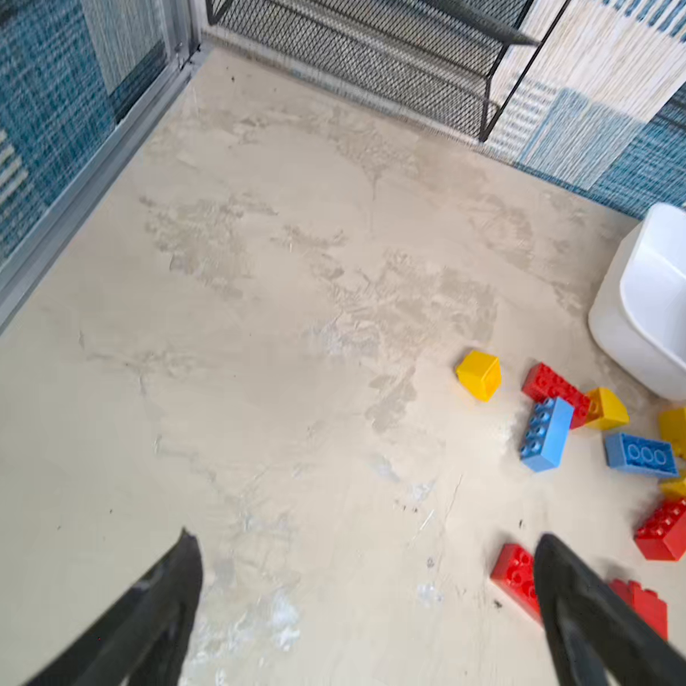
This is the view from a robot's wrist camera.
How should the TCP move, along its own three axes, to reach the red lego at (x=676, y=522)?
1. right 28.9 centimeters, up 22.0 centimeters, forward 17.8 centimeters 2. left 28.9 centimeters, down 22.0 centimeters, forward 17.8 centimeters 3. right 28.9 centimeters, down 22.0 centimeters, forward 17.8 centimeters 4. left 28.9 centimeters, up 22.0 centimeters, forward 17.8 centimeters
3

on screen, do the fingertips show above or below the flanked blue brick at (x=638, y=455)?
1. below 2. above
1

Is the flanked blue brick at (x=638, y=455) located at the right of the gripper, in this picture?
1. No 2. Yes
2

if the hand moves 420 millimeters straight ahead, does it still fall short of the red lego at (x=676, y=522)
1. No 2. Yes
1

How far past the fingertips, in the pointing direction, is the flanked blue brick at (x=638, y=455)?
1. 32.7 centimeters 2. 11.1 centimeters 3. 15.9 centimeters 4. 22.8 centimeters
4

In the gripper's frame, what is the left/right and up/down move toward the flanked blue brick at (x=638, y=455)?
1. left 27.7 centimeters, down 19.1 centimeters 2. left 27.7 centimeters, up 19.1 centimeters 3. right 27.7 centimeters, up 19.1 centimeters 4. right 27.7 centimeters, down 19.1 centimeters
4

